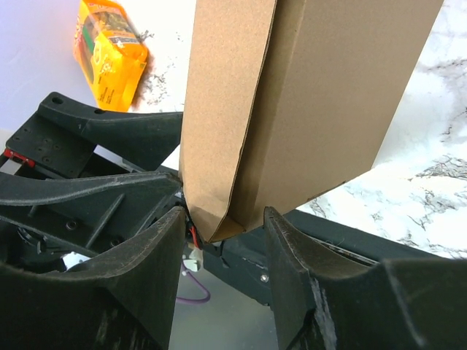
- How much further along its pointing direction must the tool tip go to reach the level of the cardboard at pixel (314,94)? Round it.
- Roughly 0.04 metres
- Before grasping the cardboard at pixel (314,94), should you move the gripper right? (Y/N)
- Y
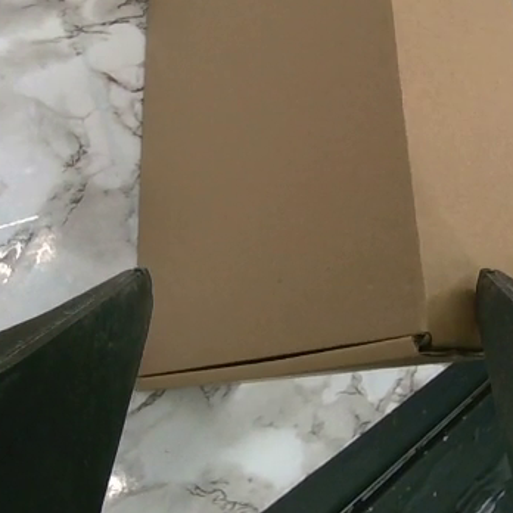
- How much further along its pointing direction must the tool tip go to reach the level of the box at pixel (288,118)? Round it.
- Roughly 0.07 metres
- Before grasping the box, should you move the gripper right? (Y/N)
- N
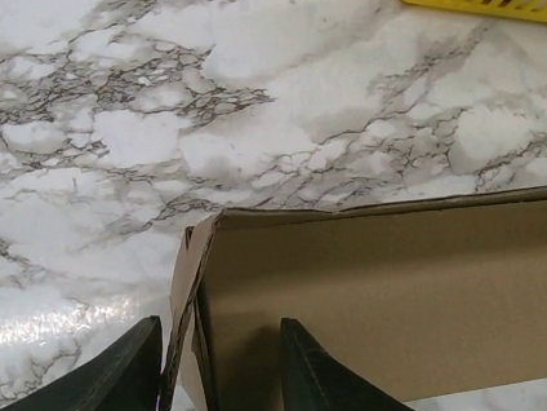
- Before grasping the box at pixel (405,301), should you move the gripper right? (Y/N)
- Y
